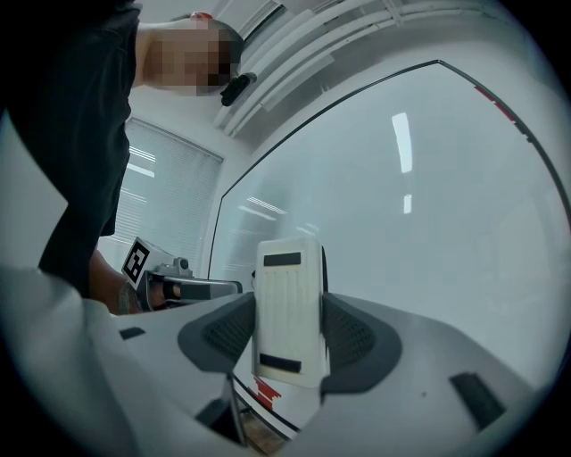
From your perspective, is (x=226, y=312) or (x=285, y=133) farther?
(x=285, y=133)

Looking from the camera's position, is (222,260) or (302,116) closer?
(222,260)

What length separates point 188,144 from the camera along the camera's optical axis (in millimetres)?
1076

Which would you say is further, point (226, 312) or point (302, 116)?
point (302, 116)

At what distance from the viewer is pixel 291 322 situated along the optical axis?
0.083m

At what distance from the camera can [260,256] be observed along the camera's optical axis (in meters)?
0.105

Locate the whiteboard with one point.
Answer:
[428, 222]

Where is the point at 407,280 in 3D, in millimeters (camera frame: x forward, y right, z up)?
(144, 168, -74)

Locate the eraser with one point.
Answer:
(288,295)

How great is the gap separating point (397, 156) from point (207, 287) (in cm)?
36.2

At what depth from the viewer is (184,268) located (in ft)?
0.639

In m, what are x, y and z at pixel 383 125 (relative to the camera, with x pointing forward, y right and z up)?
(0.210, 0.206, 0.219)

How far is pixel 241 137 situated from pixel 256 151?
0.338 meters

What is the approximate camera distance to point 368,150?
0.751 feet

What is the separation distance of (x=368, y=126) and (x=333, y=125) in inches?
4.33

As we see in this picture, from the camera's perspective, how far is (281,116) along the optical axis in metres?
1.367

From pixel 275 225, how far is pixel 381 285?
28.5cm

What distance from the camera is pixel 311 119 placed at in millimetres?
391

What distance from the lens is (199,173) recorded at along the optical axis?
44.83 inches
